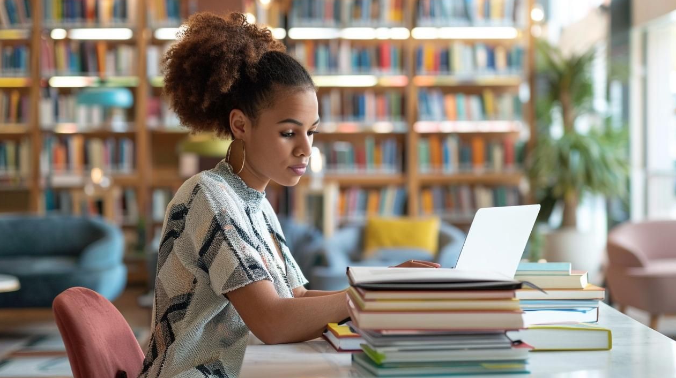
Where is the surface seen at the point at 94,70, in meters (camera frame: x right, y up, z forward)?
(-2.21, 1.07, 7.21)

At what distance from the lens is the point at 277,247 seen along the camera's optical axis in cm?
162

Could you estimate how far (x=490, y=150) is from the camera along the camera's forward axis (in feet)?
23.5

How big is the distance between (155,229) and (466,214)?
2.89m

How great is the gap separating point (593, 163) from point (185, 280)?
5.81 m

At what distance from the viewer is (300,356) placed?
3.94ft

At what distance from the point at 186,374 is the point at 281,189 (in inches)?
234

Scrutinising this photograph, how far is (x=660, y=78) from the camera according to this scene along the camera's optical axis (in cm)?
670

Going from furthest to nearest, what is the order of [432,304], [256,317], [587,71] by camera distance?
[587,71]
[256,317]
[432,304]

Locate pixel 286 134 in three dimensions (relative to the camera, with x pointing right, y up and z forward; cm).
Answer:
(-10, 10, 148)

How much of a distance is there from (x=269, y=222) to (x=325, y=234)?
432cm

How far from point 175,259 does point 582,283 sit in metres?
0.70

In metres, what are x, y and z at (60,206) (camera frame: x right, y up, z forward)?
(-2.54, -0.17, 7.29)

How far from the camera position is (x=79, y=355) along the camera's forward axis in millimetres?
1295

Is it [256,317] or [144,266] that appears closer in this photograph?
[256,317]

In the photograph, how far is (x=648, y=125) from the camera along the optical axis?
268 inches

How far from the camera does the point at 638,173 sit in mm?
6983

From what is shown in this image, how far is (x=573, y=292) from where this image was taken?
130 centimetres

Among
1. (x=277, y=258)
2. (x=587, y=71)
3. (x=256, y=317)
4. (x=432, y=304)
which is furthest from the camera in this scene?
(x=587, y=71)

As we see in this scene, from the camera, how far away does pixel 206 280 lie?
134cm

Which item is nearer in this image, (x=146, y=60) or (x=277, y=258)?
(x=277, y=258)

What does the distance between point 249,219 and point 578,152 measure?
19.0 feet

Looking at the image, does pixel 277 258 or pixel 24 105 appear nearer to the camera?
pixel 277 258
